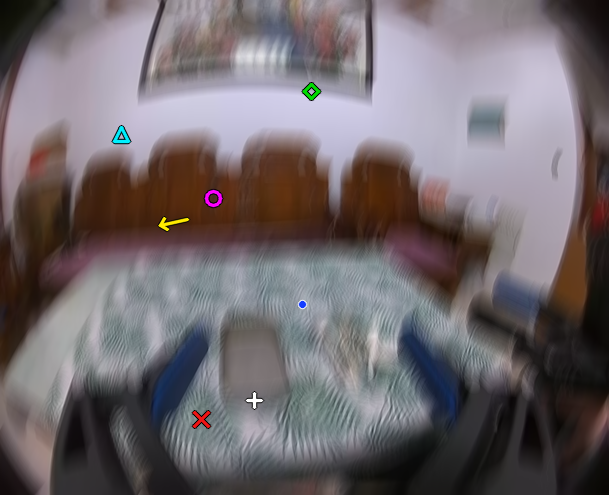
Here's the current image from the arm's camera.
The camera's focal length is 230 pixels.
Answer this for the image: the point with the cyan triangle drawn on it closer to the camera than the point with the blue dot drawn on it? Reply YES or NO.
NO.
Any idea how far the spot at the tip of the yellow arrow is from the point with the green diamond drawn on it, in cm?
146.0 centimeters.
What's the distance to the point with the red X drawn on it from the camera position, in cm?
30.4 centimeters.
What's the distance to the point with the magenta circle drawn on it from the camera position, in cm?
148.4 centimeters.
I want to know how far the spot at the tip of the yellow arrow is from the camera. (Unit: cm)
142.1 centimeters.
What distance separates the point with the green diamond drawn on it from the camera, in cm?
140.2 centimeters.
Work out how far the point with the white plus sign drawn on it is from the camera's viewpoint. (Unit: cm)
33.0 centimeters.
